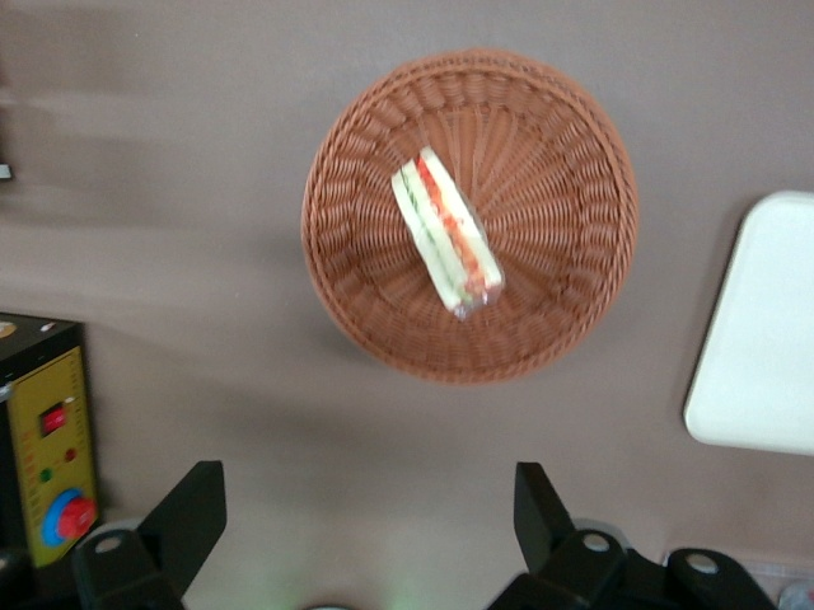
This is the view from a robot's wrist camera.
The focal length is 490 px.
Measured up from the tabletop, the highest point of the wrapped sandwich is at 5.1 inches.
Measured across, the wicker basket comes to 11.4 inches.
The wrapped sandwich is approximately 2.1 inches in width.
